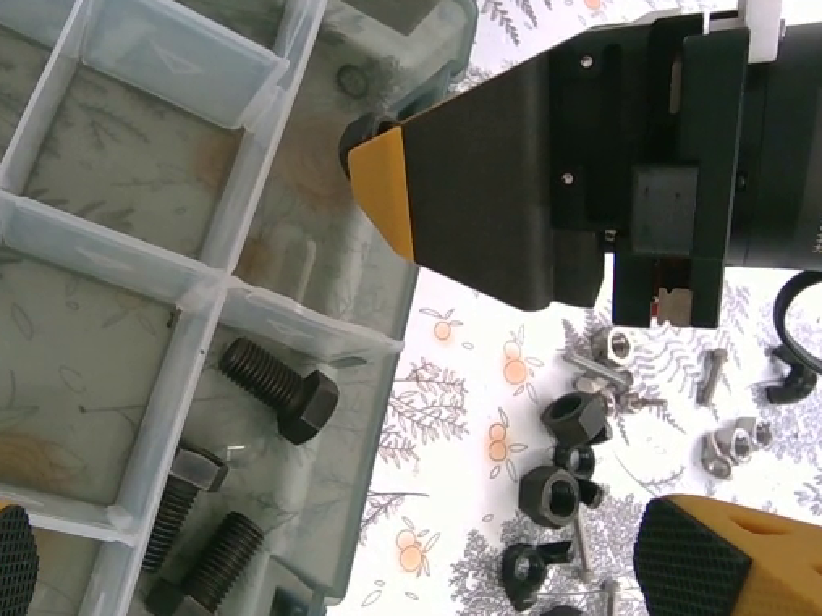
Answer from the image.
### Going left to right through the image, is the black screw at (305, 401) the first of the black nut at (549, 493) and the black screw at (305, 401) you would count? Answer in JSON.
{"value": "yes"}

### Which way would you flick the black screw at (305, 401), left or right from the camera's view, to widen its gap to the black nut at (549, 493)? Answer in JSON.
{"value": "left"}

